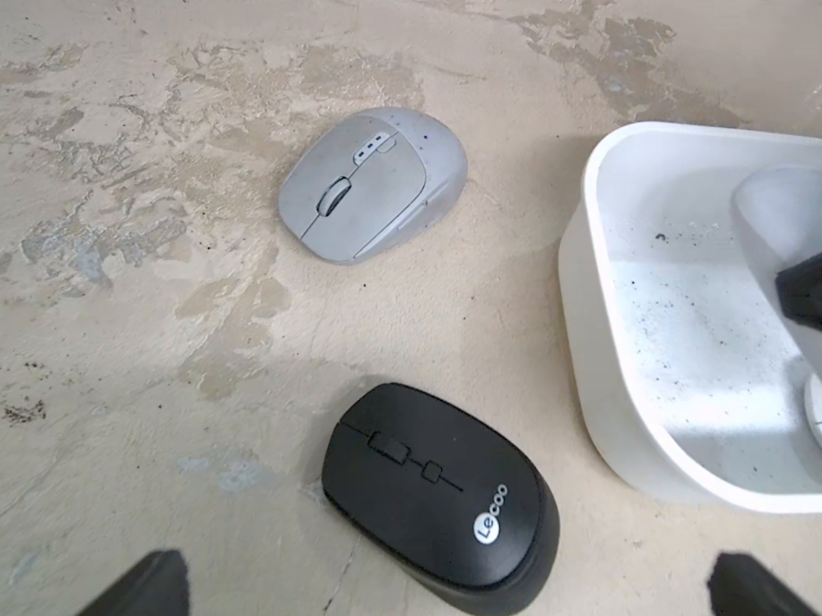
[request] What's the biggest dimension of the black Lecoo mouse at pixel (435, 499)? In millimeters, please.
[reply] My estimate is 94 millimeters.
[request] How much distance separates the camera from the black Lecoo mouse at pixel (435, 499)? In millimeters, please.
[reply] I'd say 197 millimeters.
